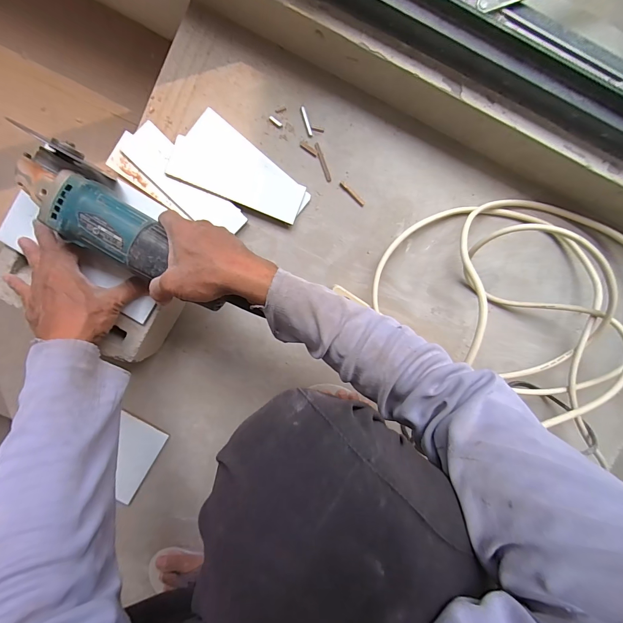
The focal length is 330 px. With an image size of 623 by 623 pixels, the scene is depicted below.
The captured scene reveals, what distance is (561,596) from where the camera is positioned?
0.154 metres

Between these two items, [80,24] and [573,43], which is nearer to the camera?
[573,43]

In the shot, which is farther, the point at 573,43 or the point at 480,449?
the point at 573,43

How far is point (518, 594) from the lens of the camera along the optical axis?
6.75 inches

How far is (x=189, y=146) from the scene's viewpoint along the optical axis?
0.475 meters

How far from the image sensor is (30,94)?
0.616 metres

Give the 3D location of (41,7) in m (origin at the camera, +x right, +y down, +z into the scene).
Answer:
(-0.505, -0.569, 0.609)

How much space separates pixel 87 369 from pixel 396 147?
0.495 meters

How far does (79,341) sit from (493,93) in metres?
0.562

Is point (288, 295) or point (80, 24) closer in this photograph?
point (288, 295)

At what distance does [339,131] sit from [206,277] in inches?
13.26

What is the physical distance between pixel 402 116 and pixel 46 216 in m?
0.475

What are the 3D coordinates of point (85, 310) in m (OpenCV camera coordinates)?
(-0.235, -0.002, 0.338)

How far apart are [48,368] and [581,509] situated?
0.407m

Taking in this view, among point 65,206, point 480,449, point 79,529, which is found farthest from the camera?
point 65,206

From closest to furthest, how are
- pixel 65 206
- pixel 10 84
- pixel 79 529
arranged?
pixel 79 529
pixel 65 206
pixel 10 84

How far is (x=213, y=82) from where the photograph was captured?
47.7cm

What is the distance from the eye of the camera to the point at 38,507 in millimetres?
251

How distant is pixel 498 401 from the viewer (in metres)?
0.263

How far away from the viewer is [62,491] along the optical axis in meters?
0.265

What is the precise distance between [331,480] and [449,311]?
0.435 metres

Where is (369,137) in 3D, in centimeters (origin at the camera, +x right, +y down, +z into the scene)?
(8.7, -26.1, 48.9)

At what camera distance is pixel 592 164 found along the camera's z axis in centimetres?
41.9
